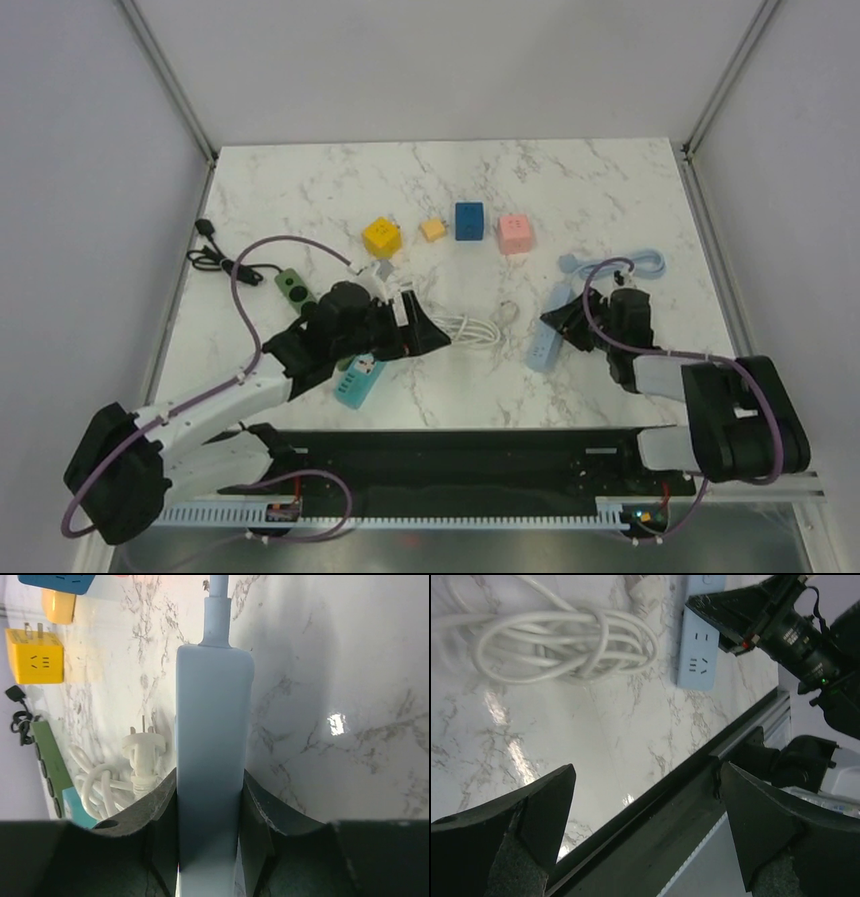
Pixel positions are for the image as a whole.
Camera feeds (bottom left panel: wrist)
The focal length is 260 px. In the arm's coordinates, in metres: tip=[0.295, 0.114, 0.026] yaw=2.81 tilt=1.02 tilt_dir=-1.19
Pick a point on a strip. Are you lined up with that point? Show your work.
Strip: pixel (213, 709)
Where the gripper would land if lowered straight down: (229, 767)
Gap right in the picture ≈ 0.039 m (as if seen from straight overhead; perspective puts the point's pixel left of the landing spot)
Gap up in the picture ≈ 0.039 m
Picture right, in the arm's axes = (cos(yaw), sin(yaw)) = (cos(2.81), sin(2.81)) = (-0.946, 0.326)
Picture up, in the arm's axes = (-sin(yaw), cos(yaw)) = (-0.326, -0.946)
Move = gap right × picture right + gap up × picture up = 0.039 × (-0.946, 0.326) + 0.039 × (-0.326, -0.946) = (-0.050, -0.024) m
Target = tip + move = (0.295, 0.114) + (-0.050, -0.024) = (0.245, 0.090) m
Distance to move = √((-0.050)² + (-0.024)²) = 0.055 m
Lined up (within 0.02 m)? 0.055 ≥ 0.02, so no
